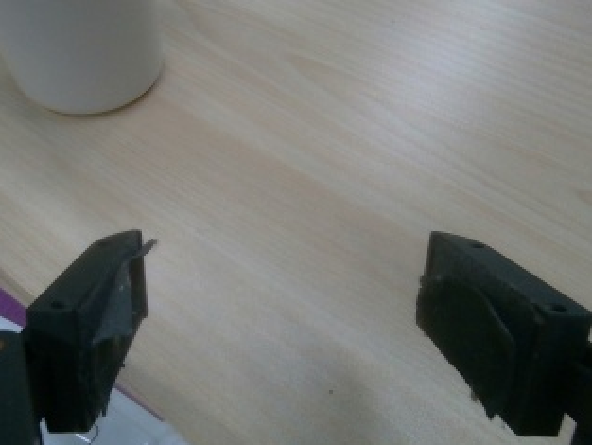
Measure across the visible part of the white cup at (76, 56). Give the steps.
Physical size ~ 6.5 cm
Endpoints: (4, 56), (159, 56)
Apparent size = 159 - 4 = 155 px
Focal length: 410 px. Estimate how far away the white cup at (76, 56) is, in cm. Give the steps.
Distance = focal length * physical size / apparent size = 410 * 6.5 / 155 = 17.2 cm
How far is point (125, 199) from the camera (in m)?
0.167
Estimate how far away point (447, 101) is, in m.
0.202
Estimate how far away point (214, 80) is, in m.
0.206
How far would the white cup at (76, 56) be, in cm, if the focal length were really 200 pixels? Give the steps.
Distance = focal length * physical size / apparent size = 200 * 6.5 / 155 = 8.4 cm
